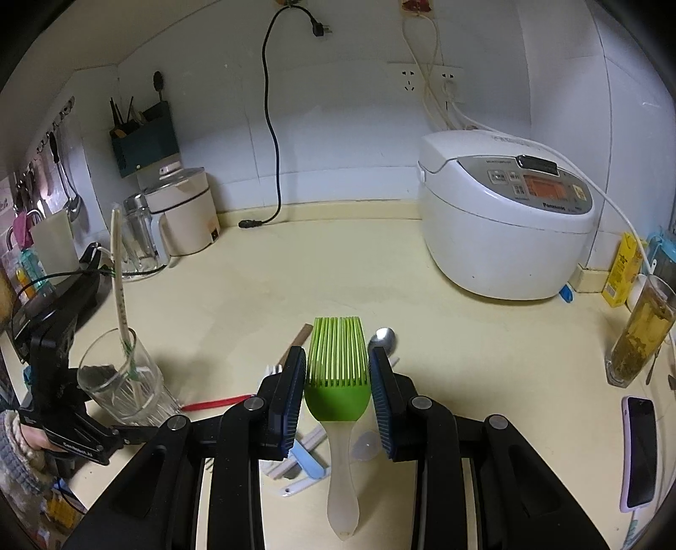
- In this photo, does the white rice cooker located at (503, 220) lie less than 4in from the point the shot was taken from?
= no
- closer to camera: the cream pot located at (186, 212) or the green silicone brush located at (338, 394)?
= green silicone brush
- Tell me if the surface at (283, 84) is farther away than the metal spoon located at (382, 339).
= yes
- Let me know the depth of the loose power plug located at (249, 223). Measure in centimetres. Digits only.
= 63.8
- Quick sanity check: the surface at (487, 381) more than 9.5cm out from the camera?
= yes
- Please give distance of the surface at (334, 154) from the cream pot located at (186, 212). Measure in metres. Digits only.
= 0.361
